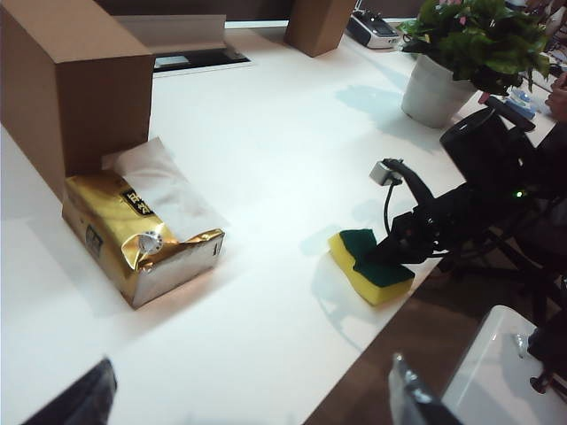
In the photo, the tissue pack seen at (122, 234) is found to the left of the gripper.
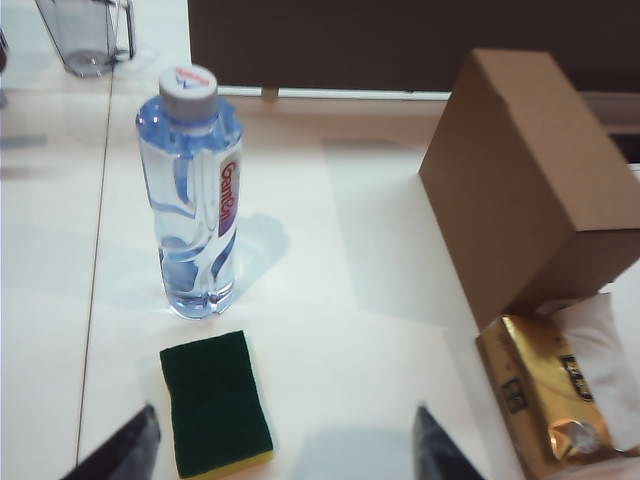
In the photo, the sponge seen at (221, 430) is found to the left of the gripper.
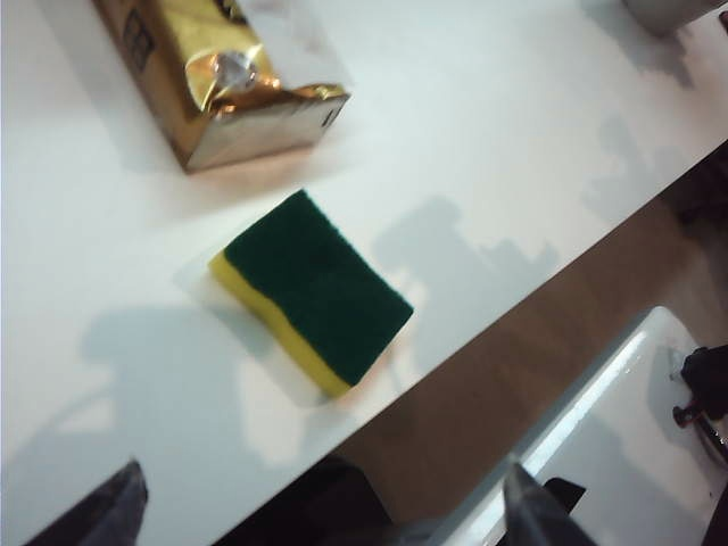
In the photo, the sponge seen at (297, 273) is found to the left of the gripper.
